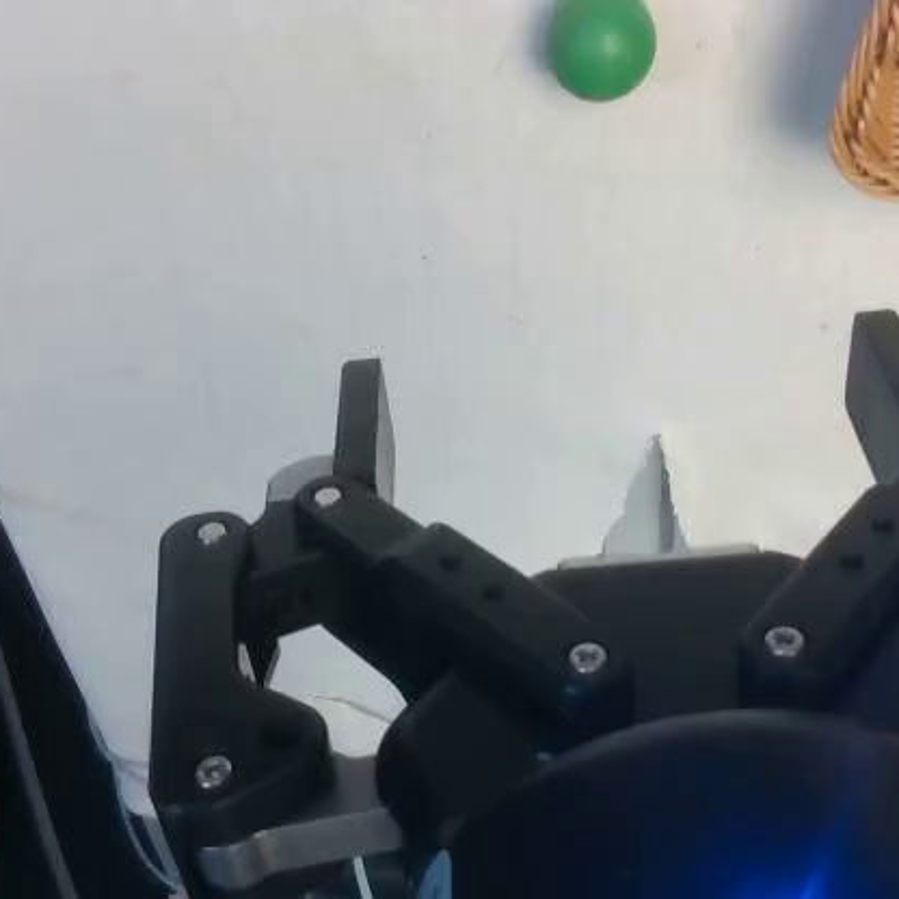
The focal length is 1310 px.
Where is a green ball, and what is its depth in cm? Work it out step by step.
Position in the image: (599, 44)
Edge pixels: (541, 50), (655, 50)
Size in the image = 655 − 541 = 114 px
Real size ≈ 4.5 cm
Depth = focal length × real size / size in the image = 1310 × 4.5 / 114 = 51.7 cm
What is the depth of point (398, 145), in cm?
58.2
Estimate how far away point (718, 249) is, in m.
0.619
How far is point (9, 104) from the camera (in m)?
0.571
